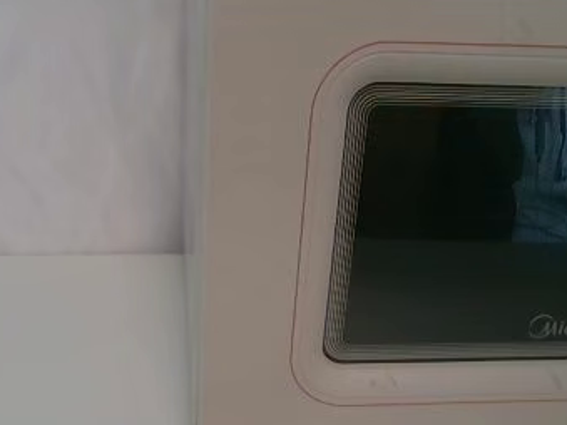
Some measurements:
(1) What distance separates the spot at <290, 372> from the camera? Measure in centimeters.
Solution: 29.6
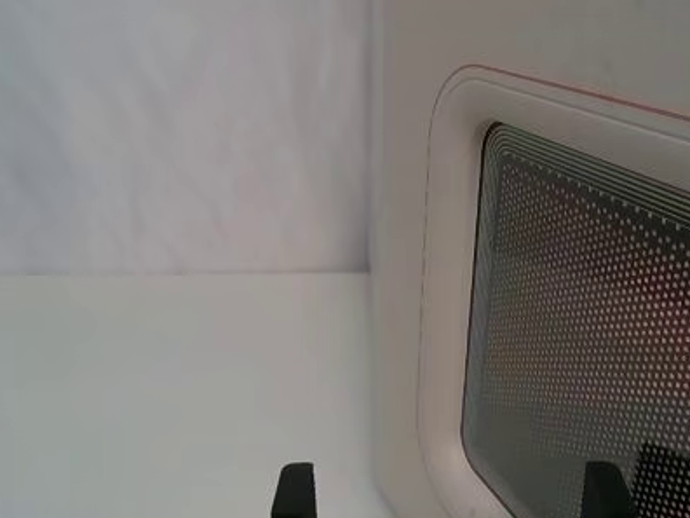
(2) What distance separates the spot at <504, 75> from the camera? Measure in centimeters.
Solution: 18.4
